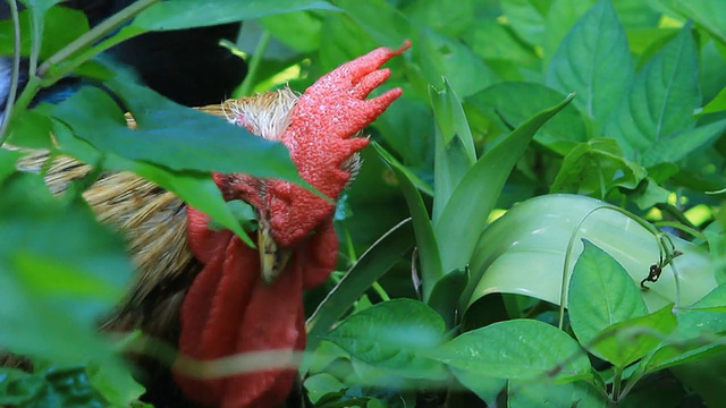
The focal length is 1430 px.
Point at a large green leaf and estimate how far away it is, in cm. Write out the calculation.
Location: (548, 239)
Opposite edges: (478, 244), (714, 266)
Apparent size = √((714 − 478)² + (266 − 244)²) = 237 px
Real size ≈ 9.5 cm
Depth = focal length × real size / apparent size = 1430 × 9.5 / 237 = 57.3 cm
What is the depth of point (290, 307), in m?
0.61
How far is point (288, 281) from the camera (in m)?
0.62
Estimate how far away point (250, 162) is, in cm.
43.9
